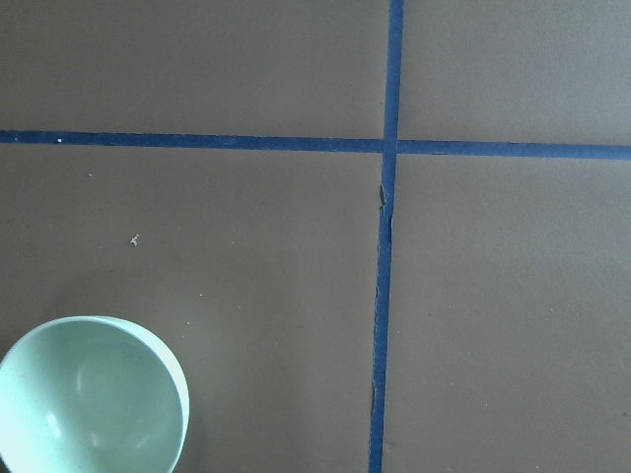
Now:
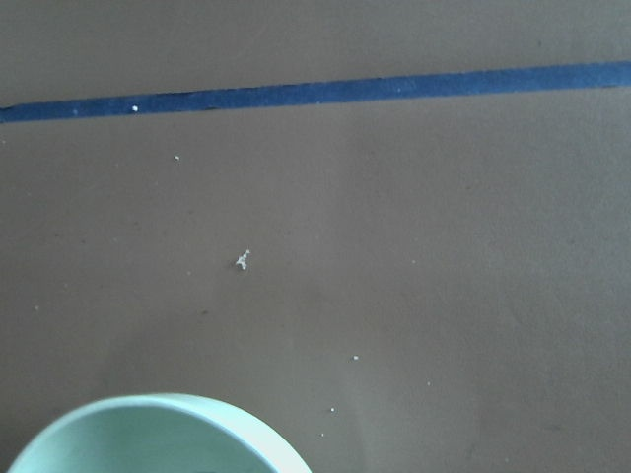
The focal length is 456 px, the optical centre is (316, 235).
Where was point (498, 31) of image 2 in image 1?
[280, 114]
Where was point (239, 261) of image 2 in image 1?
[132, 241]
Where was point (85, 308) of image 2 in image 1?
[32, 268]
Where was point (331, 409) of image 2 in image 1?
[187, 323]
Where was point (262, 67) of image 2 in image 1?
[144, 121]
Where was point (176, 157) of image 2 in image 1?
[90, 174]
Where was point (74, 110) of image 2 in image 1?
[15, 138]
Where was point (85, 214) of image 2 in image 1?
[28, 208]
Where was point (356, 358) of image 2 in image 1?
[201, 295]
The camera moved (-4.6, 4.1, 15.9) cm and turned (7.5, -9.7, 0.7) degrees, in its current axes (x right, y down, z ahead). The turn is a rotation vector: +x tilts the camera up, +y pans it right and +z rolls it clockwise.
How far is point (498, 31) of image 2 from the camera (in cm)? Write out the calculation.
Same point in image 1: (280, 114)
Lens distortion: small
Corrected for the turn = (280, 114) rotated by (-7.5, 9.7, -0.7) degrees = (356, 176)
Parallax in y = 176 − 31 = 145 px
Pixels from centre = 176 − 235 = -59 px
Depth = (focal length × move down − pixels from centre × move ahead) / parallax = (456 × 4.1 − (-59) × 15.9) / 145 = (1869.6 − (-938.1)) / 145 = 2807.7 / 145 = 19.4 cm
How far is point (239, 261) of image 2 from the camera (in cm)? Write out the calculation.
Same point in image 1: (132, 241)
Lens distortion: small
Corrected for the turn = (132, 241) rotated by (-7.5, 9.7, -0.7) degrees = (216, 301)
Parallax in y = 301 − 261 = 40 px
Pixels from centre = 301 − 235 = 66 px
Depth = (focal length × move down − pixels from centre × move ahead) / parallax = (456 × 4.1 − 66 × 15.9) / 40 = (1869.6 − 1049.4) / 40 = 820.2 / 40 = 20.5 cm
